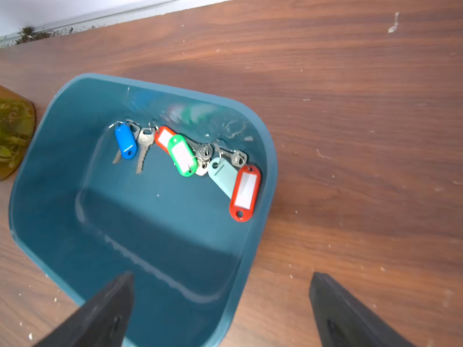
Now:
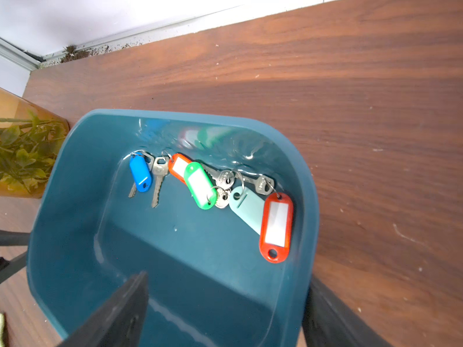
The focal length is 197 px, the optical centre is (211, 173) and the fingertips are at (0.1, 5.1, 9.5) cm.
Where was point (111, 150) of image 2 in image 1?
[98, 116]
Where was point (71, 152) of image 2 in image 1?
[57, 115]
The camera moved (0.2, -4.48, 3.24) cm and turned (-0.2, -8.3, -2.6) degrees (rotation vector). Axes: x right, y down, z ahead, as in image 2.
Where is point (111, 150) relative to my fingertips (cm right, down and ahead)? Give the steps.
Match in image 1: (98, 116)
Lens distortion: small, but non-square pixels can throw off triangulation
Depth by eye ~ 23.2 cm
Right of the camera = (x - centre x) * depth / focal length = (111 - 211) * 23.2 / 197 = -11.8 cm
Down from the camera = (y - centre y) * depth / focal length = (150 - 173) * 23.2 / 197 = -2.7 cm
Offset = (right, down, depth) - fingertips = (-11.8, -2.7, 23.2) - (0.1, 5.1, 9.5) = (-11.9, -7.8, 13.7) cm
Between the fingers? no
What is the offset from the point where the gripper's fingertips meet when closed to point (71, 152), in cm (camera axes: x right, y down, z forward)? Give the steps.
Match in image 1: (57, 115)
Lens distortion: small, but non-square pixels can throw off triangulation
Depth by eye ~ 20.4 cm
Right of the camera ~ -14.7 cm
Down from the camera ~ -2.1 cm
Offset = (right, down, depth) - fingertips = (-14.7, -2.1, 20.4) - (0.1, 5.1, 9.5) = (-14.8, -7.2, 10.9) cm
Between the fingers? no
